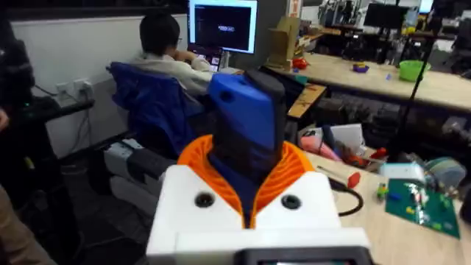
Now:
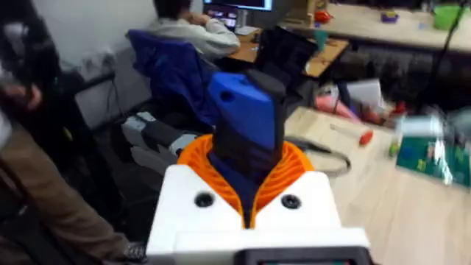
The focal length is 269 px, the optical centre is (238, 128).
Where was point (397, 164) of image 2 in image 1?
[387, 207]
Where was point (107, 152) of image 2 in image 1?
[71, 187]
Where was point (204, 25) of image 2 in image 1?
[190, 62]
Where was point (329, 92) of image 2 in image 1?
[313, 132]
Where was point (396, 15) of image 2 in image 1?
[366, 66]
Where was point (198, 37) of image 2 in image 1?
[183, 74]
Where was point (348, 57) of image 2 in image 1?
[323, 103]
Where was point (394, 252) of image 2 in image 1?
out of view
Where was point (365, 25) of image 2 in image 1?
[339, 74]
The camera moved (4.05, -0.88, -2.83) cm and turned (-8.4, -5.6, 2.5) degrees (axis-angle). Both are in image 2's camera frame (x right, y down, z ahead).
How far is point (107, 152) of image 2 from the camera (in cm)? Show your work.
Match in image 1: (71, 187)
Lens distortion: small
Corrected for the turn = (71, 187) rotated by (8.4, 5.6, -2.5) degrees = (110, 151)
Disparity in x = 110 − 107 = 3 px, too small to triangulate
Depth ≈ 215.4 cm
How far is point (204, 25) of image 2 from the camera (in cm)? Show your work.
Match in image 1: (190, 62)
Lens distortion: small
Corrected for the turn = (190, 62) rotated by (8.4, 5.6, -2.5) degrees = (211, 21)
Disparity in x = 211 − 204 = 7 px, too small to triangulate
Depth ≈ 157.0 cm
